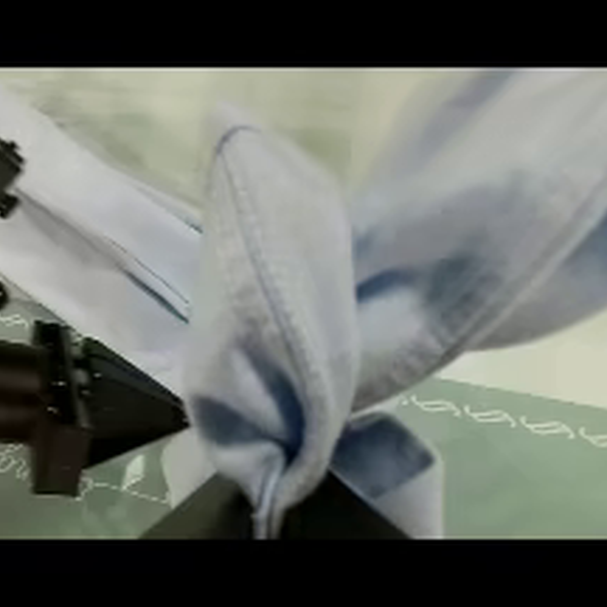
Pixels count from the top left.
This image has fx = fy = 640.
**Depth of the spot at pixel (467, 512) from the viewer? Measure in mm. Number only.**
424

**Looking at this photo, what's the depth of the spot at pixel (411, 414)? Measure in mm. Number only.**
436

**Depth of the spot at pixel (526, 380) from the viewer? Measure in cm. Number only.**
42

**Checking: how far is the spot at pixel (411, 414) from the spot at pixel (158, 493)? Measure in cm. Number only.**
20

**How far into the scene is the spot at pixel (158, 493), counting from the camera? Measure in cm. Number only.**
48

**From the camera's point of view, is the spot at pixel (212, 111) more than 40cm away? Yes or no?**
yes

